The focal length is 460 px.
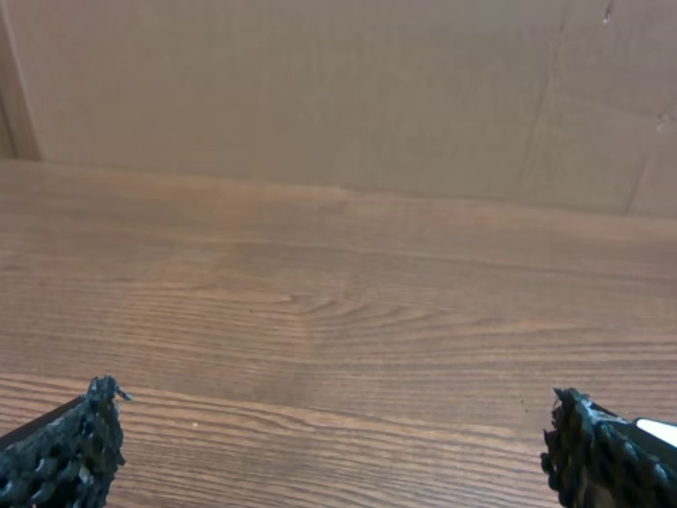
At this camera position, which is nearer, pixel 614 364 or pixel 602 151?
pixel 614 364

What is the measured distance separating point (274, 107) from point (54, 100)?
30.1 centimetres

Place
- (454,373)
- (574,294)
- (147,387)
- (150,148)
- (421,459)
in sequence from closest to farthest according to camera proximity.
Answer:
(421,459)
(147,387)
(454,373)
(574,294)
(150,148)

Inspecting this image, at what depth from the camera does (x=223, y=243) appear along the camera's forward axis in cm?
48.3

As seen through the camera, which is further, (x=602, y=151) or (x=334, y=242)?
(x=602, y=151)

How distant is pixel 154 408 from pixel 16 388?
3.88 inches

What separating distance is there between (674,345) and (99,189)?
0.641 metres

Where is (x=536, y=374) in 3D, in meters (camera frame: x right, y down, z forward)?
(0.148, 0.090, 0.340)

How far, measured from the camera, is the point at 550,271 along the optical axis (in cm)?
46.4

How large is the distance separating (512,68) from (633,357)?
0.348 metres

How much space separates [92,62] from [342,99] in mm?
322

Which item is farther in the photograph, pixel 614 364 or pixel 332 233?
pixel 332 233

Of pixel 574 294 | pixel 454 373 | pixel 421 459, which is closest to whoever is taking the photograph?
pixel 421 459

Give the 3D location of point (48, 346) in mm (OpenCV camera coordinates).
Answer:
(-218, 69, 343)

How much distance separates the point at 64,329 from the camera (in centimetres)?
36.1

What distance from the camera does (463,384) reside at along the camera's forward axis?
32.8 cm

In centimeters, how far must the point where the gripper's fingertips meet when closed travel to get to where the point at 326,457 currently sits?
19.9

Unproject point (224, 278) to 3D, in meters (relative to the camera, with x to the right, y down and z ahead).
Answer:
(-0.106, 0.023, 0.429)

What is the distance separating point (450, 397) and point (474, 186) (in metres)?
0.361

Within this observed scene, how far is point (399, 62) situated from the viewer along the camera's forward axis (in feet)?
1.785

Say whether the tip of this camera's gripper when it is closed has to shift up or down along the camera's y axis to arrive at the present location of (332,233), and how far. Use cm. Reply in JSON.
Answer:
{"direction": "up", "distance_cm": 5.7}

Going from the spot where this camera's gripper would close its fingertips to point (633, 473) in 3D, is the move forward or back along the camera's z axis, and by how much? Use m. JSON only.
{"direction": "back", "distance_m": 0.024}

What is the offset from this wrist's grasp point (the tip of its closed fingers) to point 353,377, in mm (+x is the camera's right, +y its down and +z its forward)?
(11, 55, 235)

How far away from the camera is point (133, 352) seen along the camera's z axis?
0.342m

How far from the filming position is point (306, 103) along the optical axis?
57.8cm

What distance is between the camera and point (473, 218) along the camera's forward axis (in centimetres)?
56.3

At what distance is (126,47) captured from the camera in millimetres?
568
